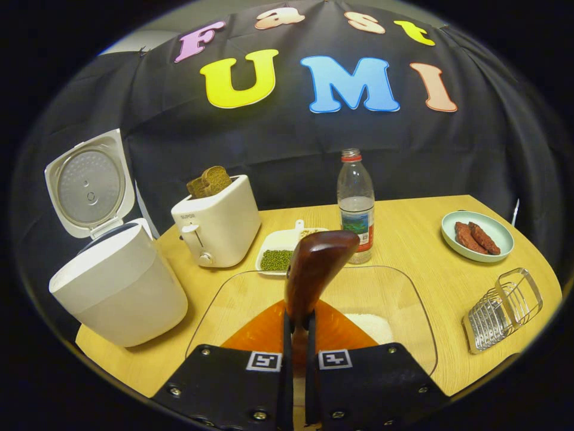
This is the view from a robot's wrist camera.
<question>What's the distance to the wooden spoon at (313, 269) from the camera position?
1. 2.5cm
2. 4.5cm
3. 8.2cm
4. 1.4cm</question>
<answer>3.</answer>
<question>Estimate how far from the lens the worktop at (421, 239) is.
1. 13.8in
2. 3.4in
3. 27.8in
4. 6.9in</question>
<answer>1.</answer>
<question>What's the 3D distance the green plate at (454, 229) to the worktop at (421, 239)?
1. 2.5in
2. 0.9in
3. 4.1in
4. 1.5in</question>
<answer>3.</answer>
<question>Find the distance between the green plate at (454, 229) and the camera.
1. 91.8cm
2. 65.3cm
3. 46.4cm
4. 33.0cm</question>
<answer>4.</answer>
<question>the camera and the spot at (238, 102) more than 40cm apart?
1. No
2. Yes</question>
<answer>2.</answer>
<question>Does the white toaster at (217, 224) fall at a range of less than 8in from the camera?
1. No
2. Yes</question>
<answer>1.</answer>
